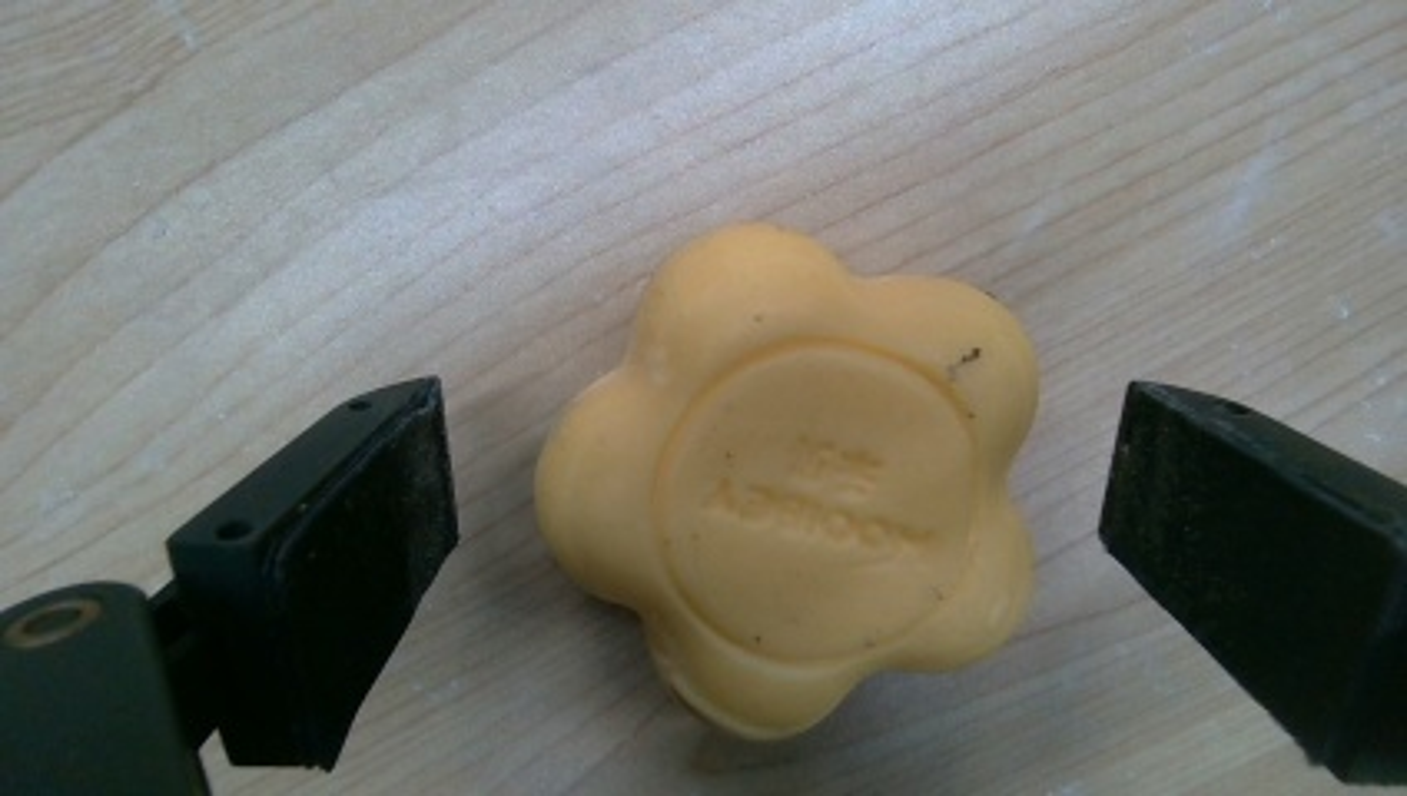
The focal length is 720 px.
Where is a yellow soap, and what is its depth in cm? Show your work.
Position in the image: (774, 502)
Endpoints: (678, 690), (949, 280)
Size in the image = √((949 − 678)² + (690 − 280)²) = 491 px
Real size ≈ 5.9 cm
Depth = focal length × real size / size in the image = 720 × 5.9 / 491 = 8.7 cm
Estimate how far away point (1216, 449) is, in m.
0.074
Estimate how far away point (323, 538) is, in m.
0.066
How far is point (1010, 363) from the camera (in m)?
0.084
